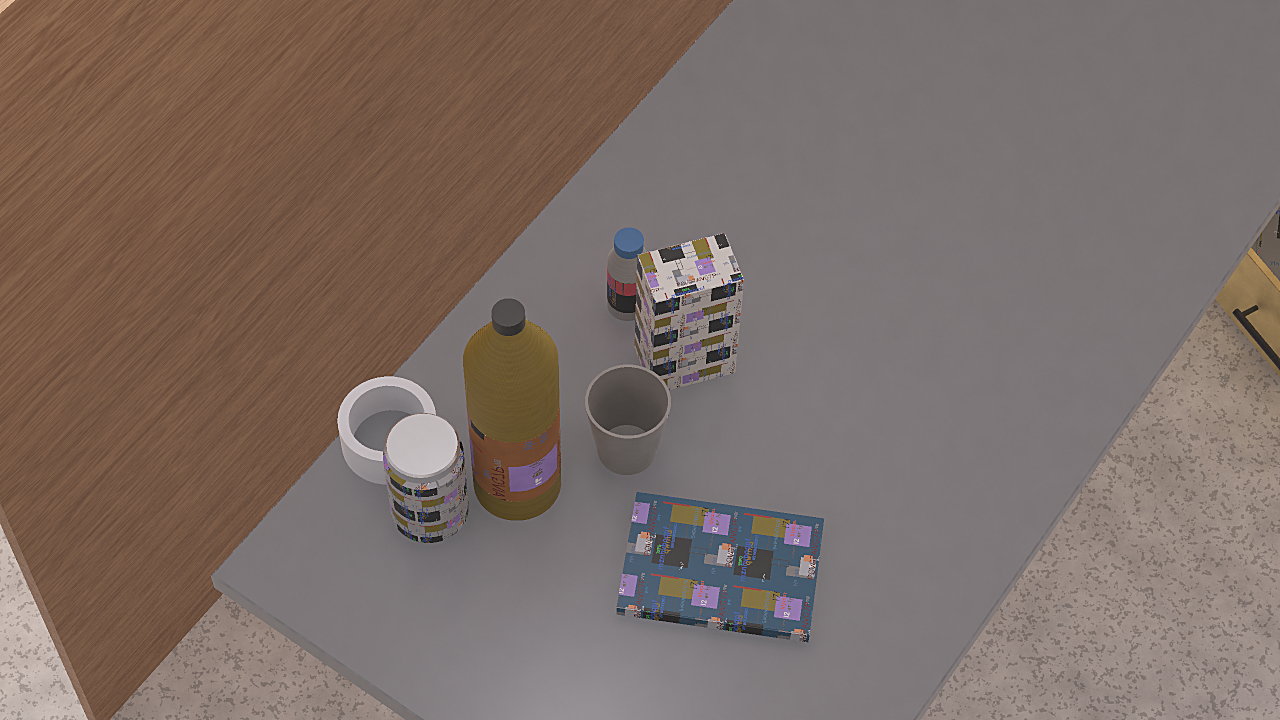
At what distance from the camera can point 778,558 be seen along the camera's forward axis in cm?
232.6

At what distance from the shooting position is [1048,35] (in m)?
2.703

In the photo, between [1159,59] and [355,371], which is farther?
[355,371]

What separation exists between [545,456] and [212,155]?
0.569 meters

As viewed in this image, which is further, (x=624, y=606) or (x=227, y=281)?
(x=227, y=281)

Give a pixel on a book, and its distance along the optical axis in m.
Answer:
[721, 567], 2.320 m

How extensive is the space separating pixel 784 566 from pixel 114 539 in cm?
93.3

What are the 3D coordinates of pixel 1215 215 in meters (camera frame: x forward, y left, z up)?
(2.574, -0.622, 0.156)

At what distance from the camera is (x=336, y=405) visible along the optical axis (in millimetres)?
3201

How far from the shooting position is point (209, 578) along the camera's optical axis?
3142mm

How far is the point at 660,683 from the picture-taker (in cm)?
227.1

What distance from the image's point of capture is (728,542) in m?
2.335

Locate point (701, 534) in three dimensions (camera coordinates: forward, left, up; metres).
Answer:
(2.339, -0.060, -0.171)

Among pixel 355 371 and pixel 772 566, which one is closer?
pixel 772 566

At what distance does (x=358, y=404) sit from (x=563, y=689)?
1.186 ft

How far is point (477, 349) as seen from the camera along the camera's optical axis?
216.1 centimetres

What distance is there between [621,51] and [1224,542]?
1.089m

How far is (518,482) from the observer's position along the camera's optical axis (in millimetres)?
2295
